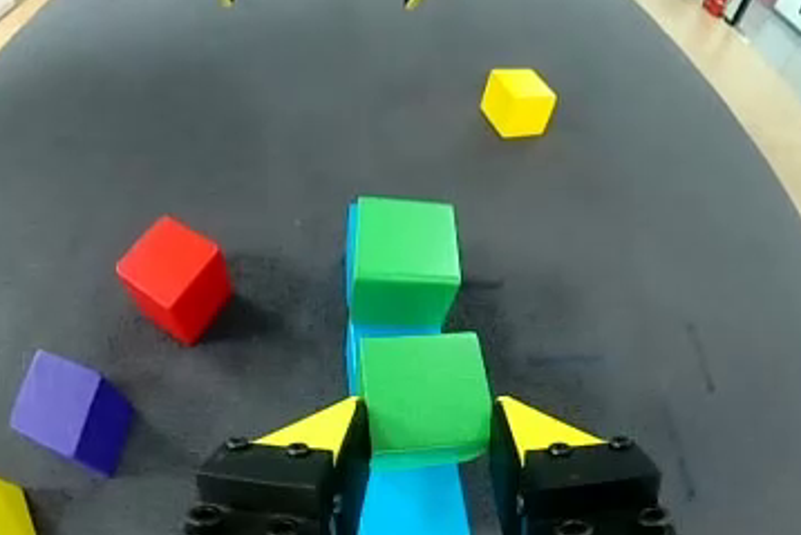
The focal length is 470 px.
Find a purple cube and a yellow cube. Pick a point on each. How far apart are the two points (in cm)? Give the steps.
Purple cube: pixel (70, 410), depth ≈ 10.2 cm
Yellow cube: pixel (517, 101), depth ≈ 25.7 cm
Offset in the image plane ≈ 20.1 cm
Depth offset = 25.7 - 10.2 = 15.5 cm
Total distance = √(offset in the image plane² + depth offset²) = √(20.1² + 15.5²) = 25.4 cm
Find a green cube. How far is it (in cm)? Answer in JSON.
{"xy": [423, 383], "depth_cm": 10.2}
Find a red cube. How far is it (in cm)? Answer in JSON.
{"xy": [175, 271], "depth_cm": 14.4}
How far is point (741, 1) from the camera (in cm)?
346.1
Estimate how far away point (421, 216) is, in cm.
14.3
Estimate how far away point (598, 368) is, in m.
0.189
